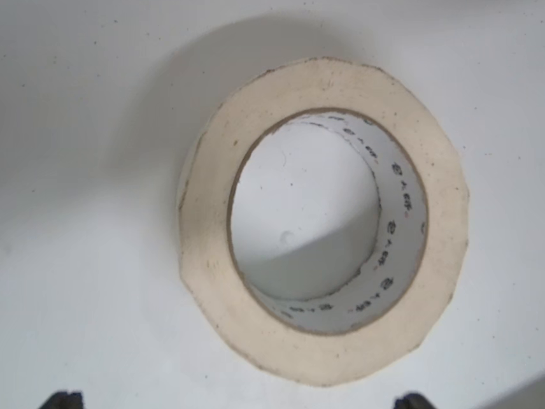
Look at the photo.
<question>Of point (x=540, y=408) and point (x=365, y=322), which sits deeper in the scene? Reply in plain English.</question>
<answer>The more distant is point (x=540, y=408).</answer>
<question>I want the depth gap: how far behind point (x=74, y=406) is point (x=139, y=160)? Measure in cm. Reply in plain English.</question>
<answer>The gap is 6.7 centimeters.</answer>
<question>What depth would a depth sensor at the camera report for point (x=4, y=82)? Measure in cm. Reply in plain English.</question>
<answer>Around 15.9 centimeters.</answer>
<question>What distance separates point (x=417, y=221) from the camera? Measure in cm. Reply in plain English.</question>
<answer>Roughly 17.1 centimeters from the viewpoint.</answer>
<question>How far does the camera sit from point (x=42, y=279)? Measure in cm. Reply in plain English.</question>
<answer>The camera is 17.0 centimeters from point (x=42, y=279).</answer>
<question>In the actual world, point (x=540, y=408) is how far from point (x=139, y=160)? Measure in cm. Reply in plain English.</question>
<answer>Around 22.4 centimeters, point to point.</answer>
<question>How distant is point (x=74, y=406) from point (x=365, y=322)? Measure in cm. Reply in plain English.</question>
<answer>Roughly 10.1 centimeters.</answer>
